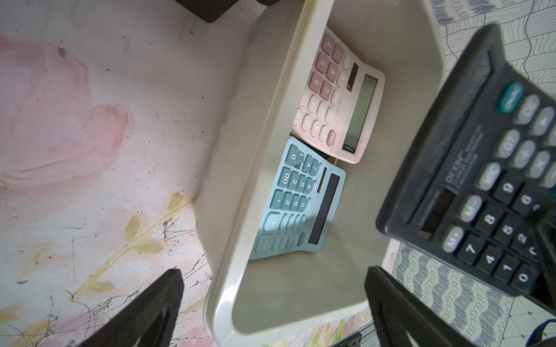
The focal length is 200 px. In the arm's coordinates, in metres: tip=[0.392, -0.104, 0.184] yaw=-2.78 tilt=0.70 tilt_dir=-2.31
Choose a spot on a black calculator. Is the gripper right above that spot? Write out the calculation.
Black calculator: pixel (472, 193)
Spot straight below the gripper: (246, 251)
Gap right in the picture ≈ 0.119 m
Gap up in the picture ≈ 0.031 m
Picture right, in the arm's axes = (cos(yaw), sin(yaw)) = (cos(-2.78), sin(-2.78)) = (-0.935, -0.354)
Picture up, in the arm's axes = (-sin(yaw), cos(yaw)) = (0.354, -0.935)
Move = gap right * picture right + gap up * picture up = 0.119 * (-0.935, -0.354) + 0.031 * (0.354, -0.935) = (-0.100, -0.071) m
Target = tip + move = (0.392, -0.104) + (-0.100, -0.071) = (0.292, -0.175) m
Length of the move = sqrt((-0.100)^2 + (-0.071)^2) = 0.123 m
Lined up (within 0.02 m)? 0.123 >= 0.02, so no
